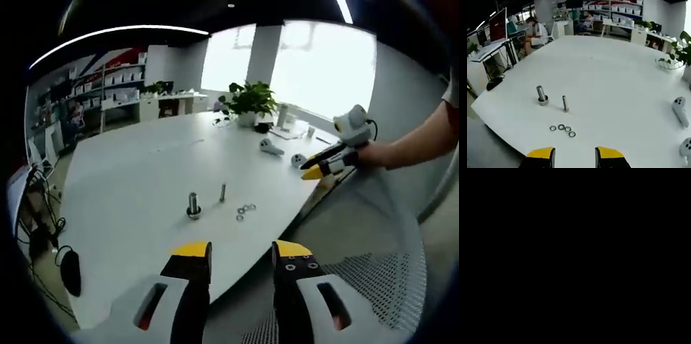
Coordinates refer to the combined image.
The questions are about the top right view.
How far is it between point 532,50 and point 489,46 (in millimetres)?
1915

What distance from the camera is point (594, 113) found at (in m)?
0.32

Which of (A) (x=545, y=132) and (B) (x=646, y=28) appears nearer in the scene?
(A) (x=545, y=132)

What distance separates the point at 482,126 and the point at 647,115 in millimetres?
601

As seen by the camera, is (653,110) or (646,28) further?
(646,28)

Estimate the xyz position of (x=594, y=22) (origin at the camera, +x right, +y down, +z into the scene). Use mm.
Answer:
(775, -2997, 4593)

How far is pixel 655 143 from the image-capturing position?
0.22 meters

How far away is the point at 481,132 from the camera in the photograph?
0.804 feet

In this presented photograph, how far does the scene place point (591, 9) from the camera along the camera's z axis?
467.8cm

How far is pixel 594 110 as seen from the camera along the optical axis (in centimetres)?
33.0

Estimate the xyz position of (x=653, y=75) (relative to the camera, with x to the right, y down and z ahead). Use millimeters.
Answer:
(412, -63, 501)

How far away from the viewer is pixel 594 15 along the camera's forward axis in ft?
15.65

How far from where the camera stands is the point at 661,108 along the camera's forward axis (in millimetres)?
318

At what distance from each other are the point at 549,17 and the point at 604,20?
10.975 ft

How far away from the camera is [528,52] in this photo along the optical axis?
2437 mm

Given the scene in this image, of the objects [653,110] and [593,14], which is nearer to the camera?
[653,110]

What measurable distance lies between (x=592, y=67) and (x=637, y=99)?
0.906 ft

